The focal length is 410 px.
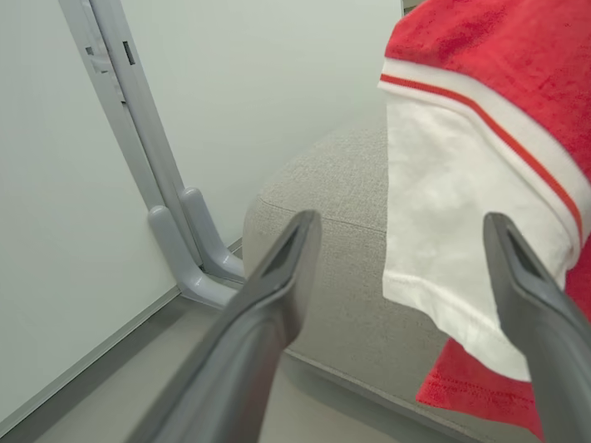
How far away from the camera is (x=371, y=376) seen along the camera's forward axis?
0.473 meters

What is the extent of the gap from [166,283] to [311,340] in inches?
15.00

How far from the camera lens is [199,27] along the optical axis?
74.8 centimetres

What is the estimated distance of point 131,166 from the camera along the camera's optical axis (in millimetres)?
718

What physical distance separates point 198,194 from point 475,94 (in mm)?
698

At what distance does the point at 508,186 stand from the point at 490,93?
0.038 meters

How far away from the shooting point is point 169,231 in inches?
30.41

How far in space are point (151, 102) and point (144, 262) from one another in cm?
26.8

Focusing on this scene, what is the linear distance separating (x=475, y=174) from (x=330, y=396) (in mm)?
542

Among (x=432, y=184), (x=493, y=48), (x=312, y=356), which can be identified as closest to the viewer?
(x=493, y=48)

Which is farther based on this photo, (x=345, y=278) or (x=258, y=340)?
(x=345, y=278)

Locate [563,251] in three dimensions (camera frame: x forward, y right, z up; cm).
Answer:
(13.9, 10.2, -1.2)

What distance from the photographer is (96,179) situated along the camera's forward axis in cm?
67.8

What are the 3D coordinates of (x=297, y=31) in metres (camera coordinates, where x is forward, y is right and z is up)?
(0.931, 0.003, 0.433)

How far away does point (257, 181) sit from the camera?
92.1cm

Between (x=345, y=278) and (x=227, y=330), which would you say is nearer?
(x=227, y=330)

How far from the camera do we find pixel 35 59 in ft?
1.929

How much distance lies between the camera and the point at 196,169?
0.808 meters

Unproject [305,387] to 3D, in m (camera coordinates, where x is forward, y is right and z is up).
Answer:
(0.650, 0.018, -0.257)

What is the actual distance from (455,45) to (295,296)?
0.448ft

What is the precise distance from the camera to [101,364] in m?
0.799

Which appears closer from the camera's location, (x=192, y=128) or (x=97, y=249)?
(x=97, y=249)

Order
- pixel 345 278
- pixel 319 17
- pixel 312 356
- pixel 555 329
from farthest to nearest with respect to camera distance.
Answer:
pixel 319 17 > pixel 312 356 > pixel 345 278 > pixel 555 329
